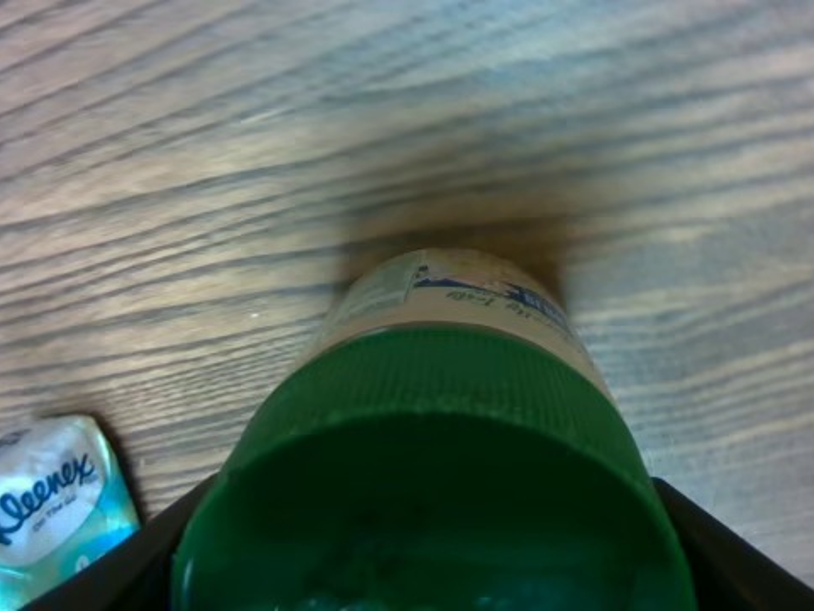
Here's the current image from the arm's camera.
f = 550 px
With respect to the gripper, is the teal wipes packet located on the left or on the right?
left

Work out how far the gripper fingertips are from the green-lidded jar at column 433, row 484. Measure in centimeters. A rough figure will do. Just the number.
4

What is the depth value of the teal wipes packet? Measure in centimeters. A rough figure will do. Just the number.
13

